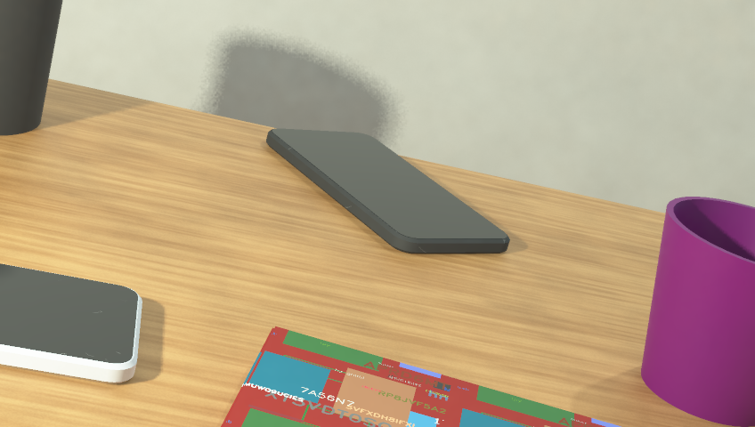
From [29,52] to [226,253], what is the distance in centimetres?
15.3

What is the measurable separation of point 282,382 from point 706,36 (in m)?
0.728

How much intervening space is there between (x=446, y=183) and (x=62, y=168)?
229mm

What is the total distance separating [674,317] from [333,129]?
0.581 meters

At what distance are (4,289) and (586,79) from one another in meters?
0.697

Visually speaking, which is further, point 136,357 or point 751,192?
point 751,192

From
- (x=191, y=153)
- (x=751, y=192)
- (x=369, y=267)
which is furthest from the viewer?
(x=751, y=192)

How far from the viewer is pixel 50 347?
1.706 ft

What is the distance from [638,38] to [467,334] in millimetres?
571

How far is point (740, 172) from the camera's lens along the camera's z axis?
3.948 feet

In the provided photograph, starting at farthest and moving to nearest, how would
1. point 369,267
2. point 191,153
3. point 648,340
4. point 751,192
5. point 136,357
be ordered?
point 751,192, point 191,153, point 369,267, point 648,340, point 136,357

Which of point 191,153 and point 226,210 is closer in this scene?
point 226,210

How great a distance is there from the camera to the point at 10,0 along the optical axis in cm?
70.0

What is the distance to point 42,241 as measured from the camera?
623 mm

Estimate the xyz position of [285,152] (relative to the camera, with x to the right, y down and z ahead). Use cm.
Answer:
(-5.0, -3.3, 80.0)

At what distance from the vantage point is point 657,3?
1147 millimetres

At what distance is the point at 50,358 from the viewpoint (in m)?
0.516

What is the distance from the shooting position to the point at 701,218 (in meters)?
0.657

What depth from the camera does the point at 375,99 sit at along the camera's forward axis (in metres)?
1.159

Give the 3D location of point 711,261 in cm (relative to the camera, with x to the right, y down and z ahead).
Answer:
(13.5, 1.9, 59.6)

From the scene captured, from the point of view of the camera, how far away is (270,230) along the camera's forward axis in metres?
0.699

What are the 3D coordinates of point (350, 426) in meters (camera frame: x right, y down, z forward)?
(-0.009, 0.073, 0.506)
